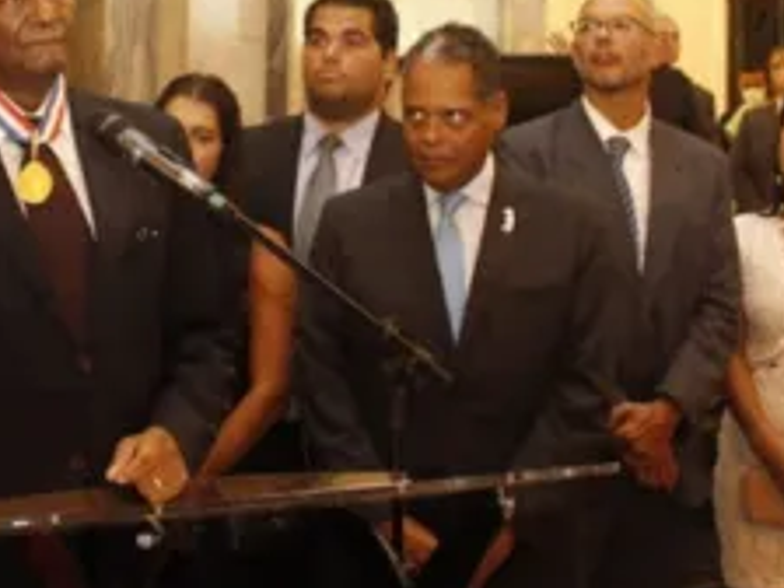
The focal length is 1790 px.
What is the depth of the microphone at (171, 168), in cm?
250.7
